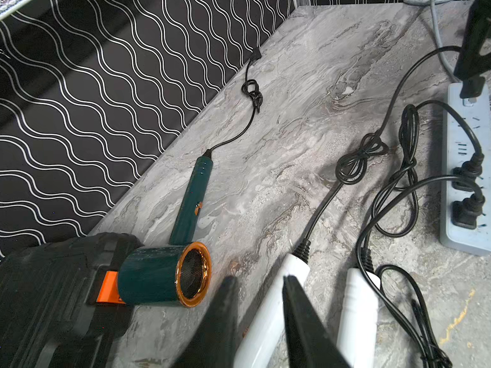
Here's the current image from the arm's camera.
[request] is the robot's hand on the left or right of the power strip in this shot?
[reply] left
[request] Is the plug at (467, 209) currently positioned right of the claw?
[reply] yes
